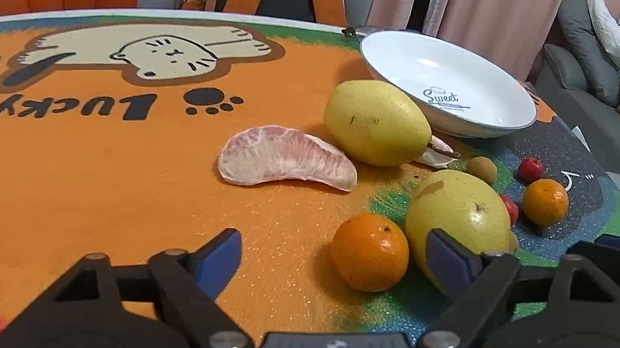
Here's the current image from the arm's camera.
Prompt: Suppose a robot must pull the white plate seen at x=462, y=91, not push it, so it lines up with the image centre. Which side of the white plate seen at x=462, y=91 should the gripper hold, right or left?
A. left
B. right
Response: A

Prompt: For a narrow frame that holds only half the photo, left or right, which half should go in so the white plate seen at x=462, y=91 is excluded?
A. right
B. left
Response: B

